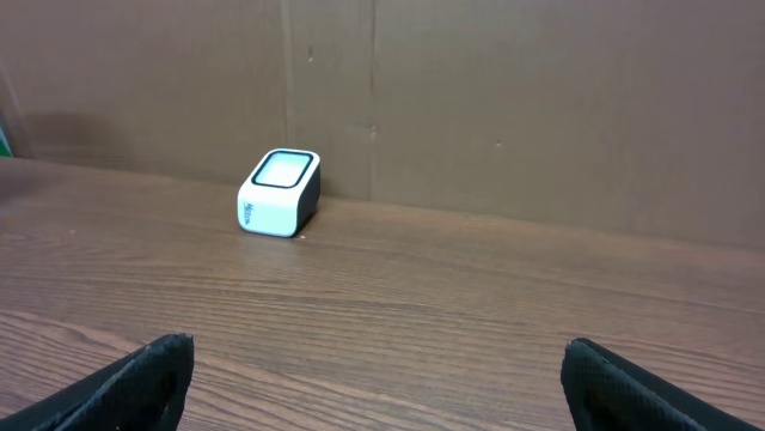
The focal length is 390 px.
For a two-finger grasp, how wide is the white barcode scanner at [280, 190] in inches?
4.5 inches
